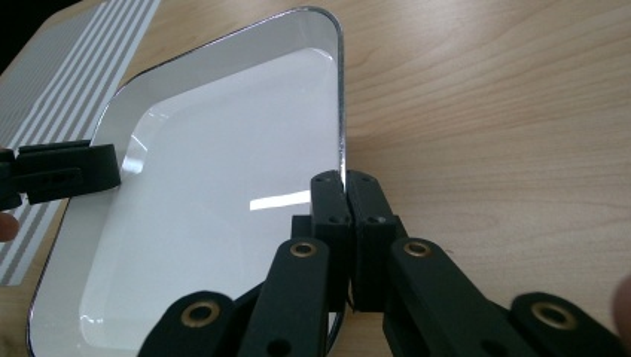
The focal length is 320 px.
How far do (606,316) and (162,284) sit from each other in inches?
7.28

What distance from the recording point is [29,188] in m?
0.14

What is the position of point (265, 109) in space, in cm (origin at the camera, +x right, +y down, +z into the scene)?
(-2.7, -3.7, 17.5)

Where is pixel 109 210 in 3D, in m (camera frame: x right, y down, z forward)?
(-0.125, 0.020, 0.195)

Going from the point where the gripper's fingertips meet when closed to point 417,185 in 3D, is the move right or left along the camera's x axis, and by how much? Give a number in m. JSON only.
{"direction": "right", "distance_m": 0.042}

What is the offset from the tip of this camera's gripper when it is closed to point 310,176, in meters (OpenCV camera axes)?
(-0.011, -0.007, 0.031)

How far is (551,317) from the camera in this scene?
0.175ft

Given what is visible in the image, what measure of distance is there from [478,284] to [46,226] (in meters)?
0.31

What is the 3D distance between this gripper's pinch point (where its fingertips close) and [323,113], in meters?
0.06

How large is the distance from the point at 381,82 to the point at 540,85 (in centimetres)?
8.5

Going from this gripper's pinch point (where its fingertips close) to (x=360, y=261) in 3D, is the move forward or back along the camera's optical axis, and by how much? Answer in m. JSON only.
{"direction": "back", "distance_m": 0.037}

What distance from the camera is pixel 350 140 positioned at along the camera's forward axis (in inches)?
7.50

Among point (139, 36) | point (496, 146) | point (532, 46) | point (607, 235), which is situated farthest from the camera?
point (139, 36)

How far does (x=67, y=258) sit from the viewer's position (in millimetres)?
176

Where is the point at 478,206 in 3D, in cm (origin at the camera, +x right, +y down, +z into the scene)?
(7.4, 1.3, 14.5)

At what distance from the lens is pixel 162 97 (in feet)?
0.68

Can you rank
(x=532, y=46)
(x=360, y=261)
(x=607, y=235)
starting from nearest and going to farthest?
1. (x=360, y=261)
2. (x=607, y=235)
3. (x=532, y=46)

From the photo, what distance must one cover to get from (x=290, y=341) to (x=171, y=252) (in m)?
0.14

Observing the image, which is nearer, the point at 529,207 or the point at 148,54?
the point at 529,207

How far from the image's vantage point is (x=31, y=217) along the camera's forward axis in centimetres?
27.4

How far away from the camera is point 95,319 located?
17.0 centimetres

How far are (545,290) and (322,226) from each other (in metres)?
0.10

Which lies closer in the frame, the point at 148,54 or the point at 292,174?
the point at 292,174

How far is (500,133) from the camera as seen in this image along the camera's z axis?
15.9 centimetres

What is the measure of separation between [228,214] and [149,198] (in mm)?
59

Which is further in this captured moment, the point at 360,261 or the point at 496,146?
the point at 496,146

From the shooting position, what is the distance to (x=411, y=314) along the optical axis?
60mm
